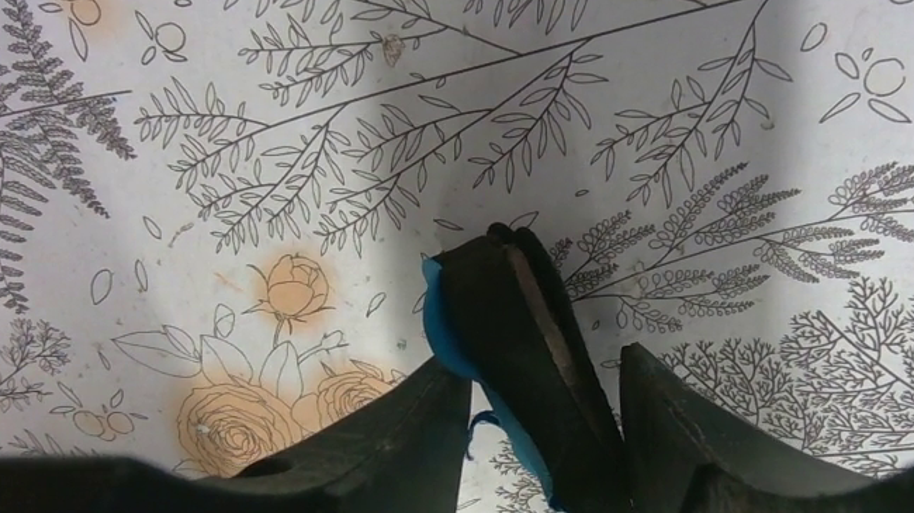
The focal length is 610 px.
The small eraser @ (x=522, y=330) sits 1 in from the gripper's fingertips.
